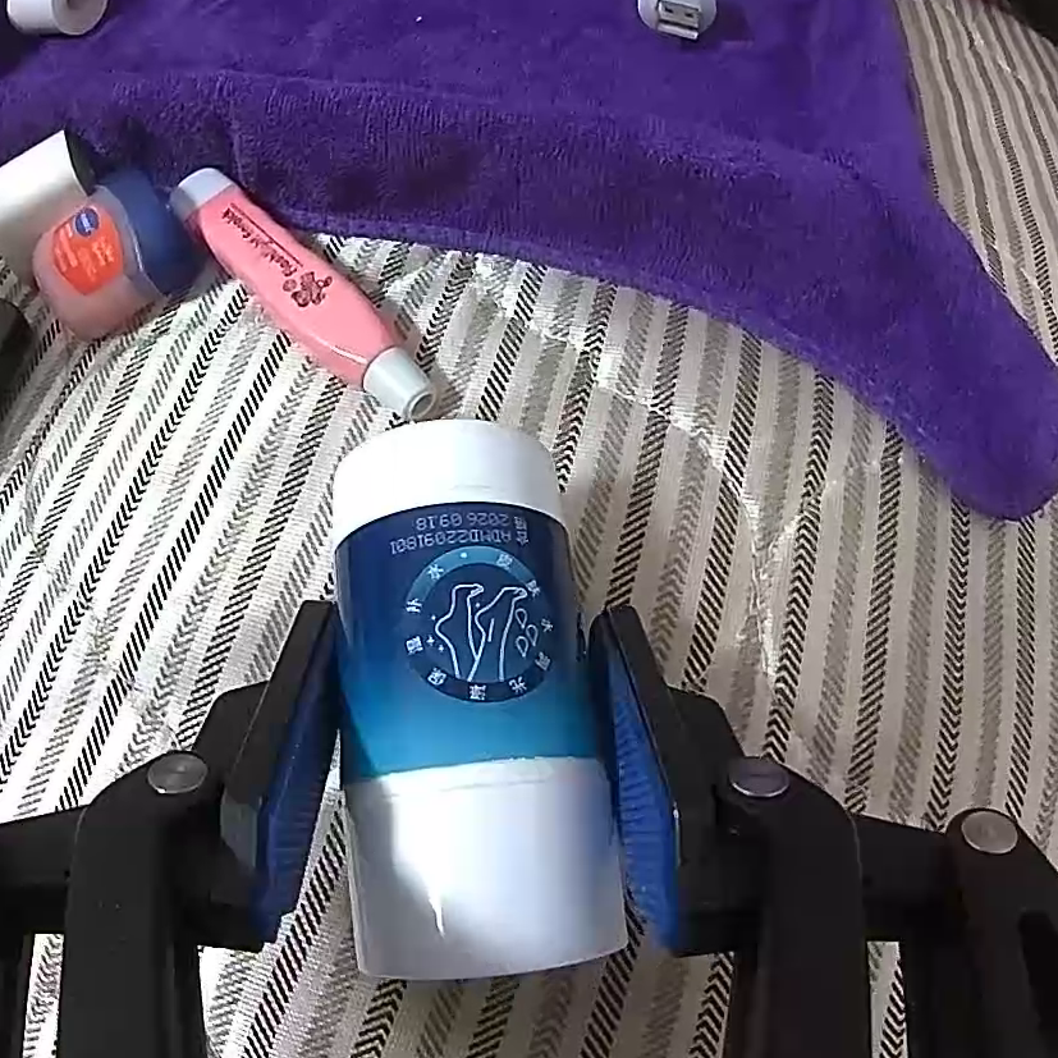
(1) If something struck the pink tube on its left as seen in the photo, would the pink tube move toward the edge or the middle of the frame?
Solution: The middle.
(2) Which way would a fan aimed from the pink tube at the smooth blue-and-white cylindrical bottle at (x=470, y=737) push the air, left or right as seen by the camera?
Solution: Right.
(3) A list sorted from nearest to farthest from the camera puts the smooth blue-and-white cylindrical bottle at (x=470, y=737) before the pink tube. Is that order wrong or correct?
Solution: Correct.
